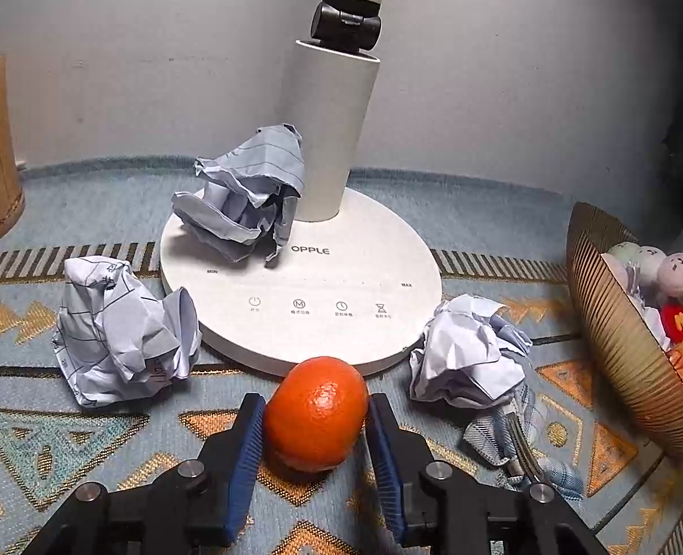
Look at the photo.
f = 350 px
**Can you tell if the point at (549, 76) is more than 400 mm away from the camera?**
No

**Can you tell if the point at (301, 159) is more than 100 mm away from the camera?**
Yes

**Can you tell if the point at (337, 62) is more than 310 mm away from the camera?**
No

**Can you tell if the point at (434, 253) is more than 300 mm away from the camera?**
No

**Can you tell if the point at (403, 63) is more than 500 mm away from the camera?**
No

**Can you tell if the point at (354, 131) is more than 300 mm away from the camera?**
No

